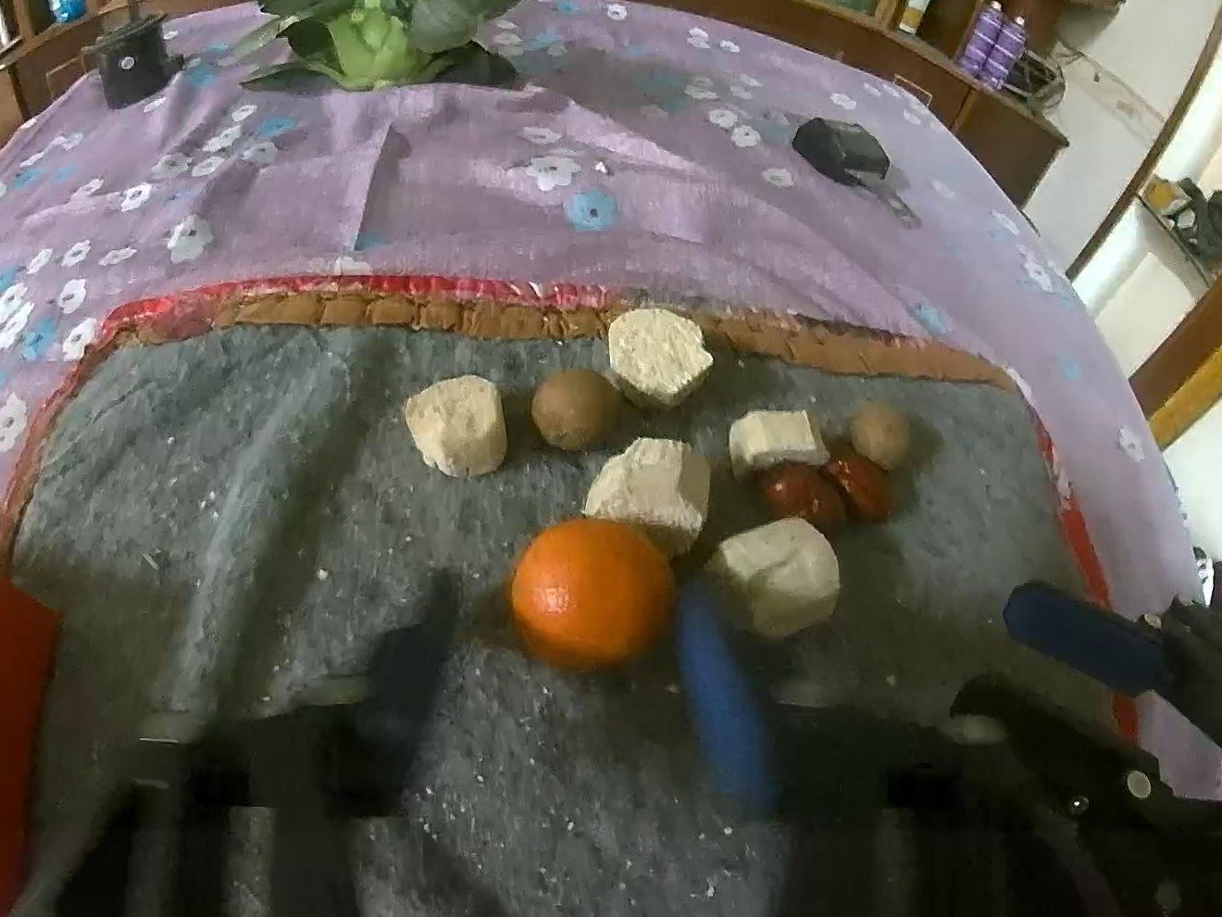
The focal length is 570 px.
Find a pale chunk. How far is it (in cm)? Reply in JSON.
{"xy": [651, 489], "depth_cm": 12.5}
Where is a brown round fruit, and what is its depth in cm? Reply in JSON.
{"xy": [577, 408], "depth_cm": 14.2}
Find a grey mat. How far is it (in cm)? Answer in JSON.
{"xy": [225, 494], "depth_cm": 13.1}
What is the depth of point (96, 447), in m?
0.130
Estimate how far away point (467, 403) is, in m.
0.142
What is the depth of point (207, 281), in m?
0.174
